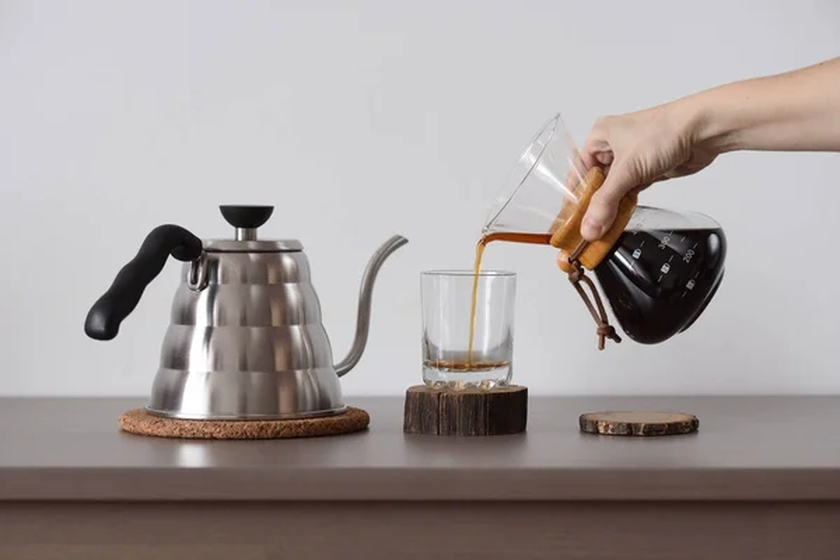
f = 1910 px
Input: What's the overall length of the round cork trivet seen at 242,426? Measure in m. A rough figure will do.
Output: about 0.2 m
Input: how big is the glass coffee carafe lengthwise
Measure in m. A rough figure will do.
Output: about 0.2 m
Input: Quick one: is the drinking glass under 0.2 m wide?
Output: yes
